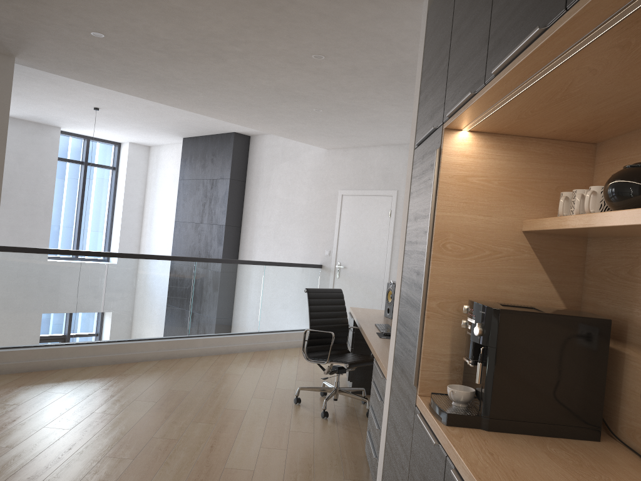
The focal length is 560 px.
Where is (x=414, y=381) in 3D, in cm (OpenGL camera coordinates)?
(36, -54, -215)

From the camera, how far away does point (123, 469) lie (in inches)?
125

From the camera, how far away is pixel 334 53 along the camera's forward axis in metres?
3.82

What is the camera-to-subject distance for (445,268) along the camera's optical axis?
2.12 m

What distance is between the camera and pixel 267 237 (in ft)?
27.8

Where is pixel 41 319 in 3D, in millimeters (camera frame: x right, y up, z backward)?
(-2553, -723, -5071)

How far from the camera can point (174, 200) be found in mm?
10431

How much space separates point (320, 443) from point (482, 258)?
2.30 metres

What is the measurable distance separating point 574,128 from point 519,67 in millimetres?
669

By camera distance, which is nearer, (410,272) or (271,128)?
(410,272)

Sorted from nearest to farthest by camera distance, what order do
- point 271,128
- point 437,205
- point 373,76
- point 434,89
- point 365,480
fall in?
point 437,205 < point 434,89 < point 365,480 < point 373,76 < point 271,128

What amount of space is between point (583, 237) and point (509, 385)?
2.37ft

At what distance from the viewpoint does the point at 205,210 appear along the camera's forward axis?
30.0 ft

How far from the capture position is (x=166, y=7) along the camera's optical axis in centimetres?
330

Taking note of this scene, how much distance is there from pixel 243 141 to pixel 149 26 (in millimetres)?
5214

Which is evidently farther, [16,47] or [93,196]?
[93,196]

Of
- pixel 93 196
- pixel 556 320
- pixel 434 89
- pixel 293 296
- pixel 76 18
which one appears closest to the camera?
pixel 556 320

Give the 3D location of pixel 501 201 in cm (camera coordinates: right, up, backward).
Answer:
(69, 15, -212)

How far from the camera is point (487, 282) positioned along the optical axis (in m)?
2.12

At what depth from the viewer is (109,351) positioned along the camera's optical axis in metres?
5.46

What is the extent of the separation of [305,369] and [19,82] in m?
4.97

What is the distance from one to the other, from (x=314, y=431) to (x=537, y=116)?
9.89ft

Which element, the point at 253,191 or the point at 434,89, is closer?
the point at 434,89
